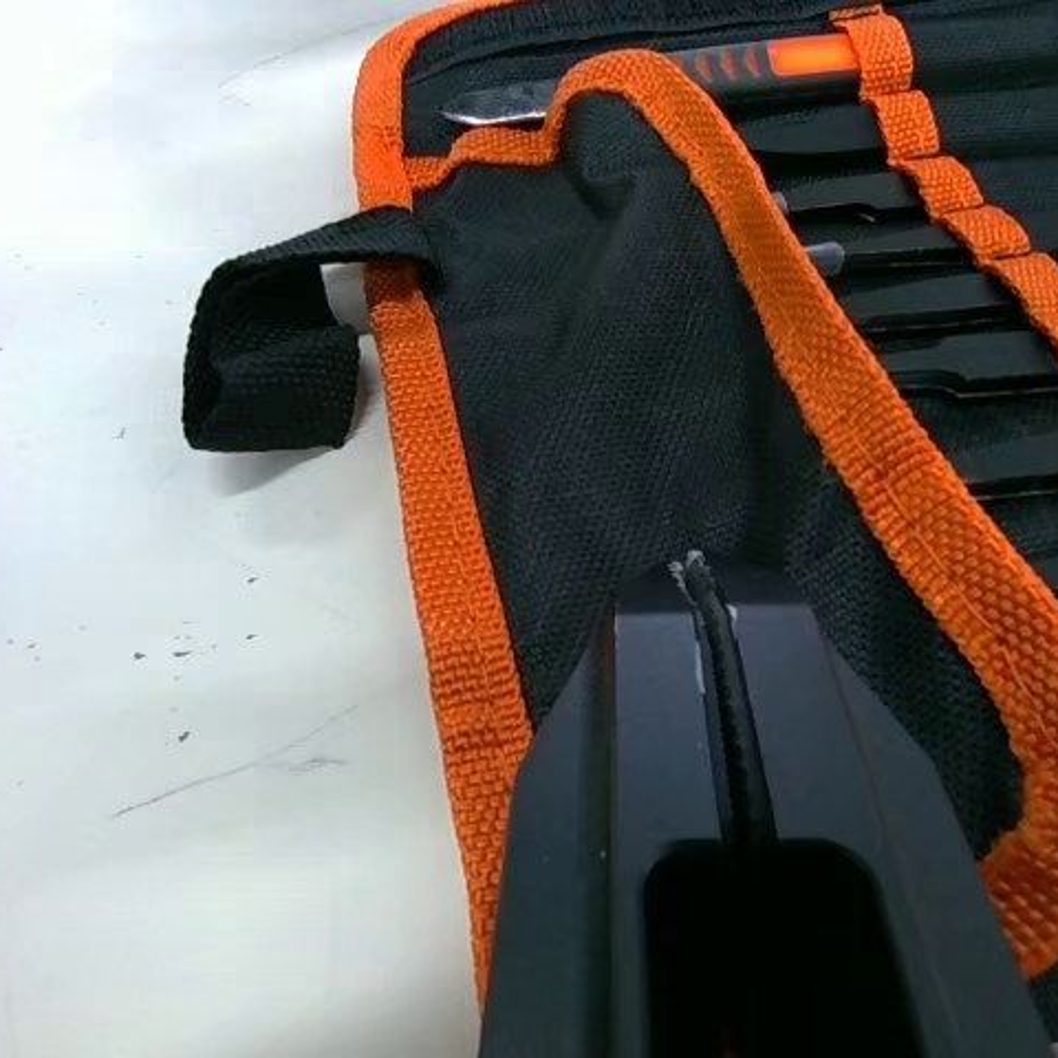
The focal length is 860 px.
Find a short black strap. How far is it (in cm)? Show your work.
Pixel: (270, 362)
Edges: (209, 284), (357, 357)
Size in pixels = √((357 − 209)² + (357 − 284)²) = 165 px
Real size ≈ 2.2 cm
Depth = focal length × real size ÷ size in pixels = 860 × 2.2 ÷ 165 = 11.5 cm
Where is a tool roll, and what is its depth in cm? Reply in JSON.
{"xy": [931, 331], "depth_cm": 13.1}
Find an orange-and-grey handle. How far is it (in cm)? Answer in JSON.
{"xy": [750, 71], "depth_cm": 15.2}
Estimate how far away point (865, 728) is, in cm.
6.7
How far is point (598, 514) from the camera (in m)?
0.110
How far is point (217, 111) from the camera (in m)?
0.170
